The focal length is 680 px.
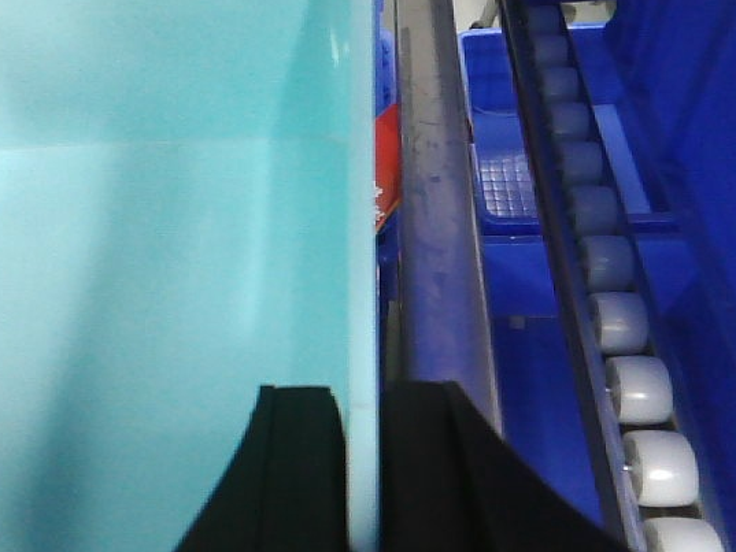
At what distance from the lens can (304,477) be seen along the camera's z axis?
89mm

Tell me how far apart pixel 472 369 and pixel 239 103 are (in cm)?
14.7

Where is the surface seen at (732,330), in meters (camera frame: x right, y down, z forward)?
(0.171, 0.025, 0.328)

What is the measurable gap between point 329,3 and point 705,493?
0.254 meters

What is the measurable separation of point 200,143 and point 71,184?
0.044 metres

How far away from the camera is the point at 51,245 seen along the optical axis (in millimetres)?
215

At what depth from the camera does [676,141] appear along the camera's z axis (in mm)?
399

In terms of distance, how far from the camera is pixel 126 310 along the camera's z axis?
206 millimetres

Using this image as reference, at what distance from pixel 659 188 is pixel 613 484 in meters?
0.191

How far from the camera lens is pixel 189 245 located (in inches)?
8.38

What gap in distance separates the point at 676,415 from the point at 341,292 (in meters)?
0.197

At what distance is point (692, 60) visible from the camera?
0.371 meters

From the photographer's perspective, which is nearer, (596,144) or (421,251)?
(421,251)

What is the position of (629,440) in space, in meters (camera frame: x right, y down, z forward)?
(0.116, 0.073, 0.313)

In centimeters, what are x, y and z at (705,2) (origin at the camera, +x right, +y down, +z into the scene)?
(17.2, -14.0, 35.0)

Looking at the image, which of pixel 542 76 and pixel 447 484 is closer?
pixel 447 484

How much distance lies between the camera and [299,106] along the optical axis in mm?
216

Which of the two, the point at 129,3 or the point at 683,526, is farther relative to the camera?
the point at 683,526

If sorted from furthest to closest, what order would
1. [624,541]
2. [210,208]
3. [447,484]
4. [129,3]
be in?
1. [624,541]
2. [210,208]
3. [129,3]
4. [447,484]

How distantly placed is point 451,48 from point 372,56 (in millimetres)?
286

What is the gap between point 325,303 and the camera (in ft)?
0.701

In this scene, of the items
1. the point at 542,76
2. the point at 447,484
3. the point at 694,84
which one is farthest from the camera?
the point at 542,76

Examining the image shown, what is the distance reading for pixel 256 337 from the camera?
20.2cm
